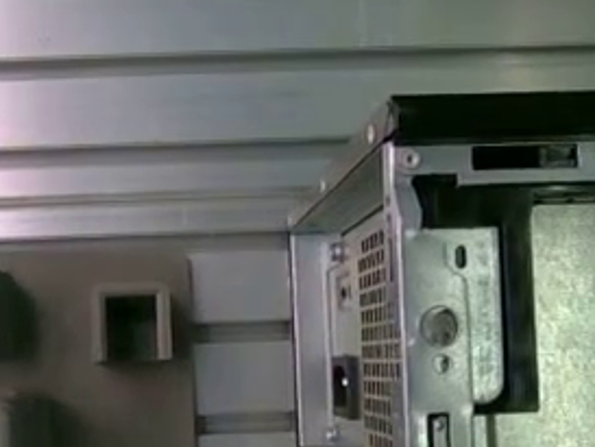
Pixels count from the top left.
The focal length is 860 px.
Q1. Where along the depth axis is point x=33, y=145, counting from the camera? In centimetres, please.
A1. 37.3 cm.

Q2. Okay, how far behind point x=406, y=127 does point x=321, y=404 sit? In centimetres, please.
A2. 14.3 cm.

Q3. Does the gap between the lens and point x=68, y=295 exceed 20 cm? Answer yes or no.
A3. Yes.

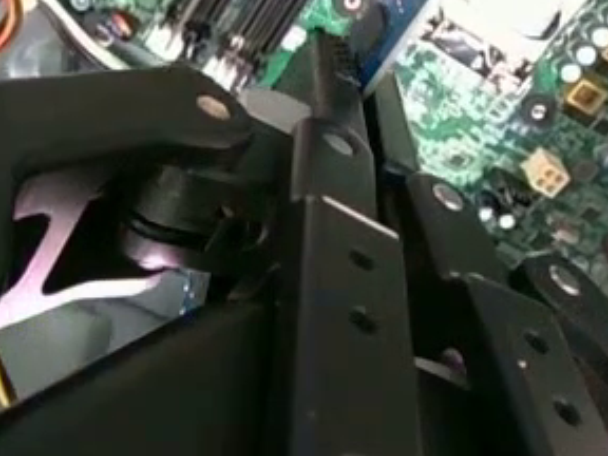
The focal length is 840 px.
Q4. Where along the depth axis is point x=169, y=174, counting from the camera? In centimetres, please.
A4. 10.5 cm.

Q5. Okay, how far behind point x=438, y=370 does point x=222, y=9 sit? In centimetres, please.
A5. 15.6 cm.

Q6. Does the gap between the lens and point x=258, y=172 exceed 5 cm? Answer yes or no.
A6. Yes.

